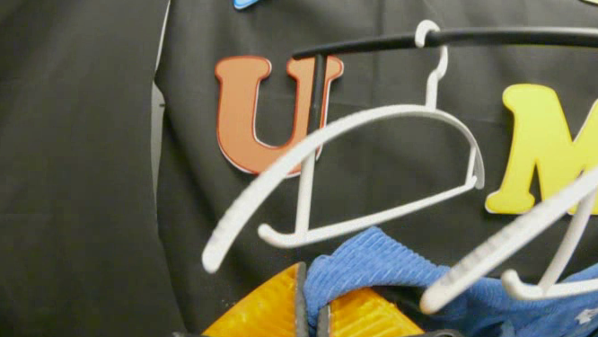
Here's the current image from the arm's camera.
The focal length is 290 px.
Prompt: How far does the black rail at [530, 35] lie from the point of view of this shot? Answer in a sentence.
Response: The camera is separated from the black rail at [530, 35] by 5.3 inches.

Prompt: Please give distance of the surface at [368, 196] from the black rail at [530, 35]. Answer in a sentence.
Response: distance from the surface at [368, 196] to the black rail at [530, 35] is roughly 17.6 inches

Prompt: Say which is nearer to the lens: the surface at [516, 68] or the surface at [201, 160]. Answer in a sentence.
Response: Checking the surface at [516, 68] against the surface at [201, 160], the one with less depth is the surface at [516, 68].

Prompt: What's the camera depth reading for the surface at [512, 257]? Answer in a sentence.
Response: The surface at [512, 257] is at a depth of 16.7 inches.

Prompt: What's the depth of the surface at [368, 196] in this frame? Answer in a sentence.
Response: Looking through the camera, the surface at [368, 196] is about 21.5 inches away.

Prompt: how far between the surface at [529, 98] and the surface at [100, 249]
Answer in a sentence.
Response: Measured in 3D, the distance from the surface at [529, 98] to the surface at [100, 249] is 39.9 inches.

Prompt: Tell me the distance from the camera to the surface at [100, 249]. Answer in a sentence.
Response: From the look of it, the surface at [100, 249] is 22.1 inches from the camera.

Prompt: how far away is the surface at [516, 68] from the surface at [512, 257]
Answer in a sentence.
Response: The actual distance between the surface at [512, 257] and the surface at [516, 68] is close to 16.6 inches.

